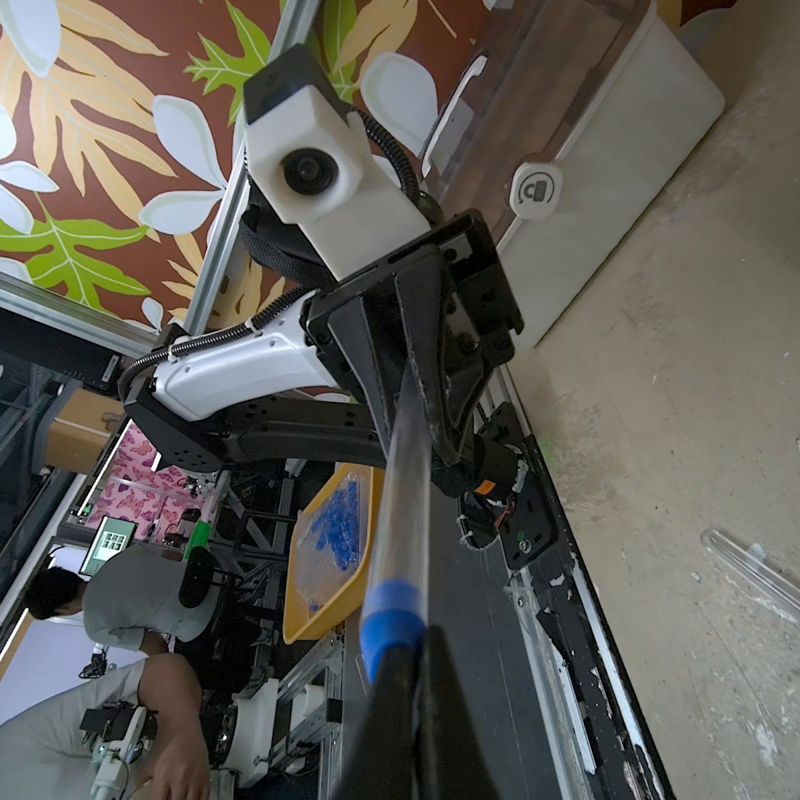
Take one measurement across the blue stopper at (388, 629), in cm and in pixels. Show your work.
Actual size ~ 1.4 cm
Endpoints: (360, 635), (425, 623)
Size in the image = sqrt((425 - 360)**2 + (635 - 623)**2) = 66 px
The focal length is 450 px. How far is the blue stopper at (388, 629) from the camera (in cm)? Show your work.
Depth = focal length * actual size / size in the image = 450 * 1.4 / 66 = 9.5 cm
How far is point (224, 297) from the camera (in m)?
0.677
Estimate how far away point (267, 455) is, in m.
0.468
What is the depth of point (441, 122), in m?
0.541
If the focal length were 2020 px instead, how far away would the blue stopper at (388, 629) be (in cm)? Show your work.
Depth = focal length * actual size / size in the image = 2020 * 1.4 / 66 = 42.8 cm
